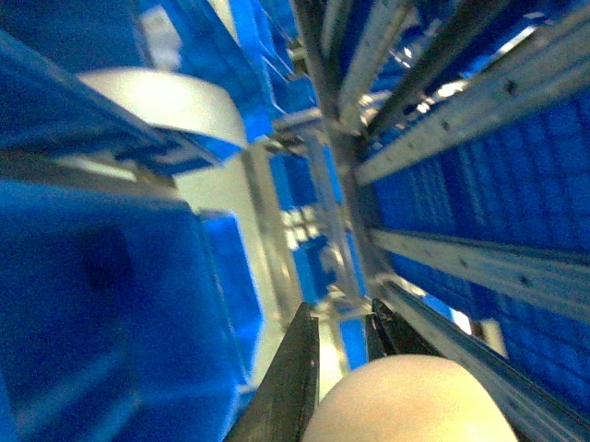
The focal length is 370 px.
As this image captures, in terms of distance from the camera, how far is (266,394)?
2.65 inches

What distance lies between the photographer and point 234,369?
0.599 m

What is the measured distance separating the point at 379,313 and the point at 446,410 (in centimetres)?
3.1

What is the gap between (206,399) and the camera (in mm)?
572

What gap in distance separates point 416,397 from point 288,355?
0.087 ft

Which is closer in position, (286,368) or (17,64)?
(286,368)

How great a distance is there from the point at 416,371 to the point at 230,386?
589mm

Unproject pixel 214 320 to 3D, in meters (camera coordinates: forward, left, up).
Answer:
(0.600, 0.143, -0.146)

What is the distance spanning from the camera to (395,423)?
60mm

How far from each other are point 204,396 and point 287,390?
1.901 ft

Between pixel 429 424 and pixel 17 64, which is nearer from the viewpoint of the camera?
pixel 429 424

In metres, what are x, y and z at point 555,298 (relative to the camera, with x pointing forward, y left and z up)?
(0.277, -0.191, -0.051)

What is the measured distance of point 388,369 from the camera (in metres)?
0.069

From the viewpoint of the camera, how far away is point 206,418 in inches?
20.76

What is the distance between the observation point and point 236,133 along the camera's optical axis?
23.85 inches

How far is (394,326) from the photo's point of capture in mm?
85

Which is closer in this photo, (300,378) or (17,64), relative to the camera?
(300,378)

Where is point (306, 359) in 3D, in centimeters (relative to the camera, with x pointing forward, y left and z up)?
(7.6, -0.1, -2.7)

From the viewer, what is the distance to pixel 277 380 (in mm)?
71

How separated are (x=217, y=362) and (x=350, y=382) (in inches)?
22.75
